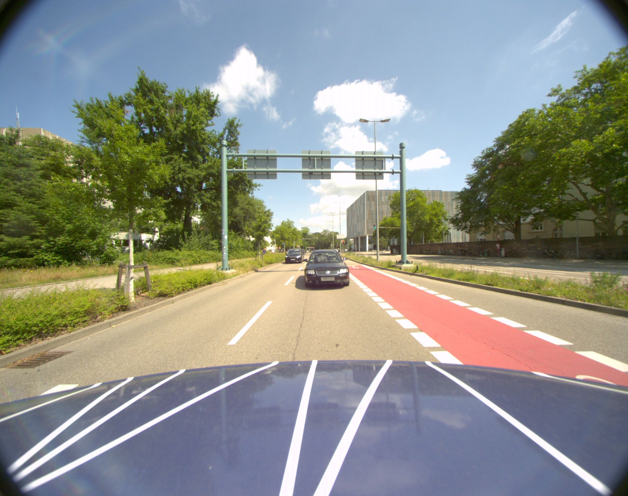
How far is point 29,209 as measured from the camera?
461 inches

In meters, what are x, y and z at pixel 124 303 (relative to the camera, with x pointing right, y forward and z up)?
(-4.71, 5.46, -1.31)

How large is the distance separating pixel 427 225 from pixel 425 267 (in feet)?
155

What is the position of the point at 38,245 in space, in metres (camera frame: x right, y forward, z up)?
(-15.05, 11.99, 0.29)

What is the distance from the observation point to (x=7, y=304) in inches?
161

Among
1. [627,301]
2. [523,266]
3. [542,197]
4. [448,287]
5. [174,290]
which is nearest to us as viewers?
[627,301]

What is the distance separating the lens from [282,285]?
10.1 metres

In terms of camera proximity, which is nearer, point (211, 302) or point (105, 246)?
point (211, 302)

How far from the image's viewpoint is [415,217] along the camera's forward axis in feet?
165

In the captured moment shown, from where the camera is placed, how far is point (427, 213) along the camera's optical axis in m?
48.7

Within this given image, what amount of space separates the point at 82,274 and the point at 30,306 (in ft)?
30.1

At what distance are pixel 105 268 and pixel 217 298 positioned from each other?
1118cm

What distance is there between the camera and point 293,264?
2301 centimetres

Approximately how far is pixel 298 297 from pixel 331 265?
215cm

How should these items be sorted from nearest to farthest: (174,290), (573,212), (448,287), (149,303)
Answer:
(149,303) < (174,290) < (448,287) < (573,212)

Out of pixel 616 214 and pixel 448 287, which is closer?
pixel 448 287

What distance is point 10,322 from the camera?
12.1 ft

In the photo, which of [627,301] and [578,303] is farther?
[578,303]

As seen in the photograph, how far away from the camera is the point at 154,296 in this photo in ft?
22.6

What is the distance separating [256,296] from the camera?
7897 millimetres

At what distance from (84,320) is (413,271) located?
12.1 metres

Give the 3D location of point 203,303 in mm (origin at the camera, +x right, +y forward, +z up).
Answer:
(-3613, 7154, -1723)

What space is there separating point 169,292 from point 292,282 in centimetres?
512
